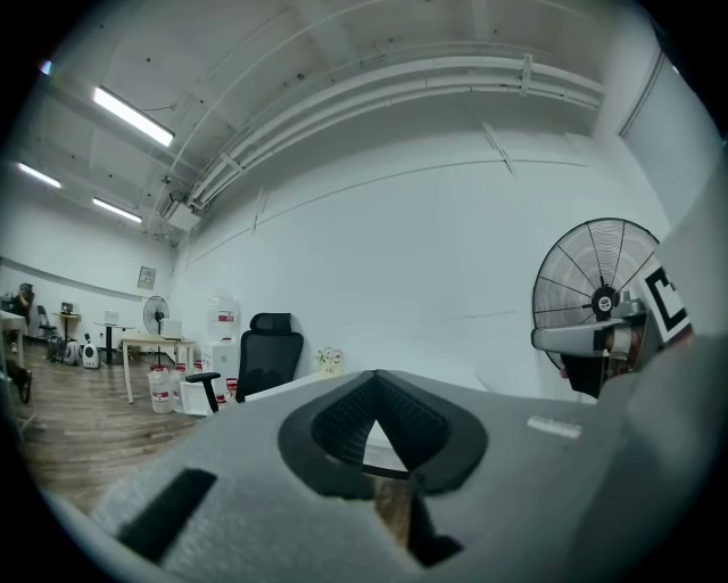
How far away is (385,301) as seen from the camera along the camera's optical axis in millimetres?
1032

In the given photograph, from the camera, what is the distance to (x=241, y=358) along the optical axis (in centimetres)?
106.3

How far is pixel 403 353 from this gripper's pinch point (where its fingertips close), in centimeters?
90.7

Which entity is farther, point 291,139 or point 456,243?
point 291,139

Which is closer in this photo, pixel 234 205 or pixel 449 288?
pixel 449 288

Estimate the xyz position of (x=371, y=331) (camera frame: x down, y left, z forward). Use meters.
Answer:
(0.262, -0.027, 1.026)

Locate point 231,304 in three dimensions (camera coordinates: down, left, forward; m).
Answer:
(0.160, 1.388, 1.490)

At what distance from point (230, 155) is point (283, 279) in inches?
60.76

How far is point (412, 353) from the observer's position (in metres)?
0.918

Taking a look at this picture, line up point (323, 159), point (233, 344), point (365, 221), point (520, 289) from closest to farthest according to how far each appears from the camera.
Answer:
point (520, 289) < point (365, 221) < point (233, 344) < point (323, 159)

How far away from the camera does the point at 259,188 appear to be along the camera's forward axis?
1.867 metres

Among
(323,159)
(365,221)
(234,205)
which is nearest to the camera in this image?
(365,221)

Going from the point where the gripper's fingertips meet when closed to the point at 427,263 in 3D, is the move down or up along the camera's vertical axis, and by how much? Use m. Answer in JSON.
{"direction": "up", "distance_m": 0.205}

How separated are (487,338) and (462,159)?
4.125 ft

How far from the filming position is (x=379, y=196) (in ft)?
3.893

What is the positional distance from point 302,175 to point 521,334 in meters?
2.285

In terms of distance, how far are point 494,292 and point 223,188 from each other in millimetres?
3093

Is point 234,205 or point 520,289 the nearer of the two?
point 520,289

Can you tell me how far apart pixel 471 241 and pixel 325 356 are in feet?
3.538

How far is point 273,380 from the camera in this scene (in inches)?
39.95

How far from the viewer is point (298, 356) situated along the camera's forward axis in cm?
111.1

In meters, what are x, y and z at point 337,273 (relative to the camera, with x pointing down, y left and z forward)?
(-0.107, 0.208, 1.188)

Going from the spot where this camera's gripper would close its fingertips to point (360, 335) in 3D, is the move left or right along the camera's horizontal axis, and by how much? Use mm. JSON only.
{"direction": "left", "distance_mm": 51}

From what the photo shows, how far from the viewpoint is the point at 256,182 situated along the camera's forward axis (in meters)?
1.956

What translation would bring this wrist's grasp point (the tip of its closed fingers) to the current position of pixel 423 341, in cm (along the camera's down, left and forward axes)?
(23.8, -30.9, 80.1)

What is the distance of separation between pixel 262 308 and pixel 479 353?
5.495 ft

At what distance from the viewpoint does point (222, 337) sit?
134.2 centimetres
